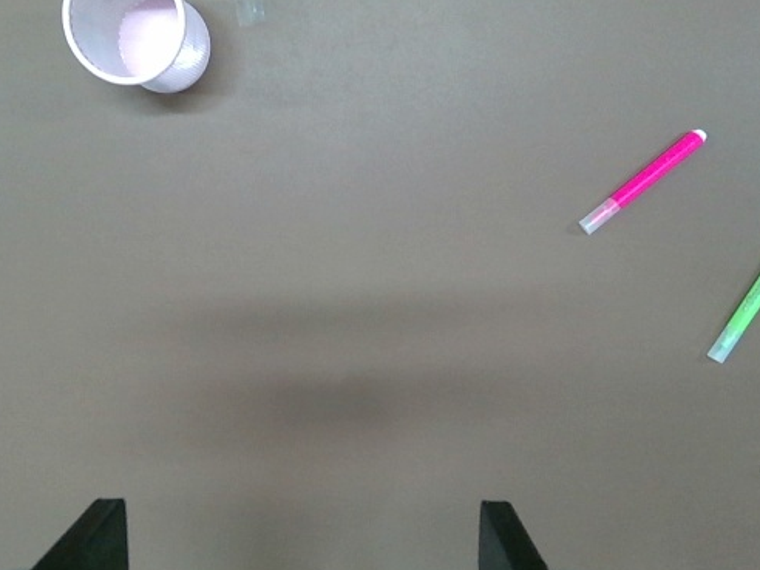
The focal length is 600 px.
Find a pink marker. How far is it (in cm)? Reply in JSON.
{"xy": [694, 141], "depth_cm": 53.3}
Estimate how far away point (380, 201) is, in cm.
55.4
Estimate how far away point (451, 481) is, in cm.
61.6
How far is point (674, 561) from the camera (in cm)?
63.4
